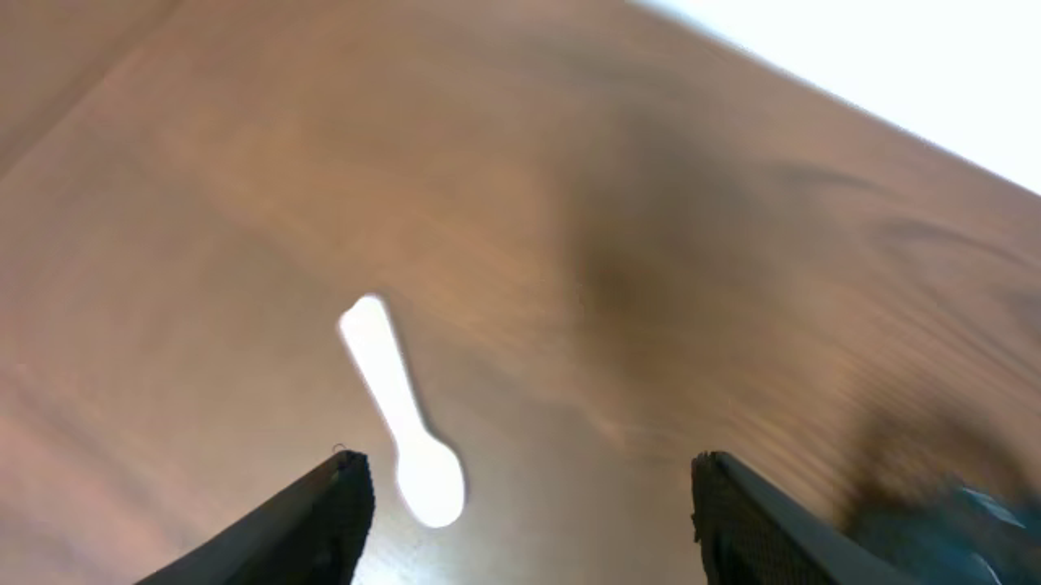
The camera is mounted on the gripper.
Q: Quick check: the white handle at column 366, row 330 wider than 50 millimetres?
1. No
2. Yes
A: 1
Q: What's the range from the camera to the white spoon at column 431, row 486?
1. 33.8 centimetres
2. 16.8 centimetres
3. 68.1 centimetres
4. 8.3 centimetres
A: 1
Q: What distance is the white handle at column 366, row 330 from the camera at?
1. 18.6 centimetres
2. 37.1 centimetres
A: 2
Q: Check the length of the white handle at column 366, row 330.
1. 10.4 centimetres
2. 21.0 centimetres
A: 1
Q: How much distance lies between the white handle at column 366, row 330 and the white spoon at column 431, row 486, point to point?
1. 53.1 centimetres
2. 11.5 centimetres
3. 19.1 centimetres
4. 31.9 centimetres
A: 2
